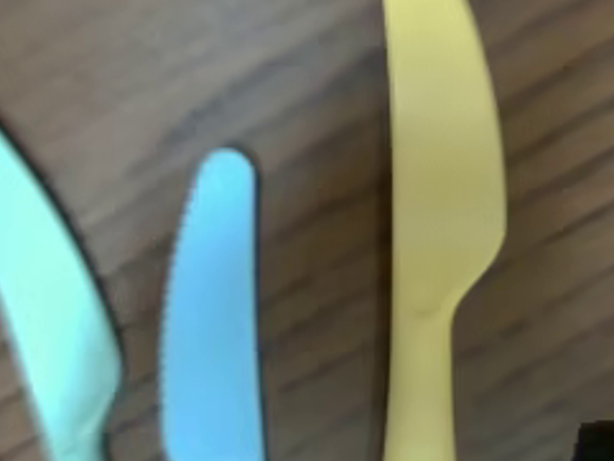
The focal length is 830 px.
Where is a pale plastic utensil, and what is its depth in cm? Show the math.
Location: (212, 340)
Edge pixels: (162, 387), (259, 382)
Span in pixels = sqrt((259 - 162)**2 + (387 - 382)**2) = 97 px
True span ~ 2.1 cm
Distance = focal length * true span / span in pixels = 830 * 2.1 / 97 = 18.0 cm
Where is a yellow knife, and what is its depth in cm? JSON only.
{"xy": [449, 207], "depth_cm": 17.4}
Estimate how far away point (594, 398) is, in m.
0.175
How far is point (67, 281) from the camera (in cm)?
18.3
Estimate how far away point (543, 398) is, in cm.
17.6
